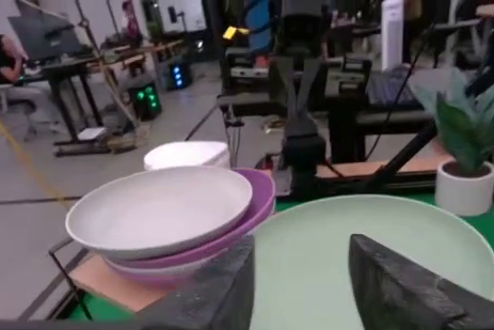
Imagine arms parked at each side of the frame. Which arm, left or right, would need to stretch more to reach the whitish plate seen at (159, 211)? right
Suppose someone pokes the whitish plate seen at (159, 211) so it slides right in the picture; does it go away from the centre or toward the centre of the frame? toward the centre
